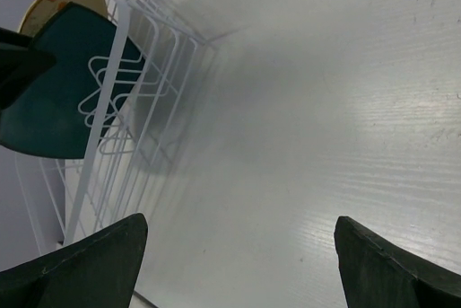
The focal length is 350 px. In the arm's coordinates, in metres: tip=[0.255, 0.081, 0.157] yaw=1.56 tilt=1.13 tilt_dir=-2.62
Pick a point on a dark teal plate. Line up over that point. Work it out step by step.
Dark teal plate: pixel (42, 124)
Spot straight below the gripper: (396, 207)
Offset right in the picture ≈ -0.353 m
Offset up in the picture ≈ 0.087 m
Picture right, in the arm's axes = (cos(yaw), sin(yaw)) = (cos(1.56), sin(1.56)) = (0.011, 1.000)
Picture up, in the arm's axes = (-sin(yaw), cos(yaw)) = (-1.000, 0.011)
Move = offset right · picture right + offset up · picture up = -0.353 · (0.011, 1.000) + 0.087 · (-1.000, 0.011) = (-0.091, -0.352) m
Target = tip + move = (0.255, 0.081) + (-0.091, -0.352) = (0.164, -0.271) m
Distance to move = √((-0.091)² + (-0.352)²) = 0.364 m
Lined up before moving (within 0.02 m)? 0.364 ≥ 0.02, so no
